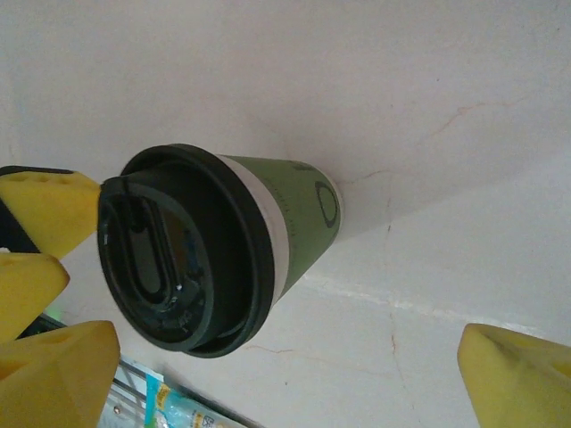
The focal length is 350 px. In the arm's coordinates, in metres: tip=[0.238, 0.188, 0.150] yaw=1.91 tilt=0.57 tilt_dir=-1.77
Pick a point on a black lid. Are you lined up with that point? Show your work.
Black lid: at (183, 238)
Spot straight below the gripper: (397, 234)
Offset right in the image ≈ -0.046 m
Offset up in the image ≈ 0.019 m
Image right, in the arm's axes = (cos(yaw), sin(yaw)) = (cos(1.91), sin(1.91)) = (-0.333, 0.943)
Image up, in the arm's axes = (-sin(yaw), cos(yaw)) = (-0.943, -0.333)
Move = offset right × image right + offset up × image up = -0.046 × (-0.333, 0.943) + 0.019 × (-0.943, -0.333) = (-0.003, -0.050) m
New position = tip + move = (0.238, 0.188) + (-0.003, -0.050) = (0.235, 0.138) m
Distance to move = √((-0.003)² + (-0.050)²) = 0.050 m
Lined up (within 0.02 m)? 0.050 ≥ 0.02, so no
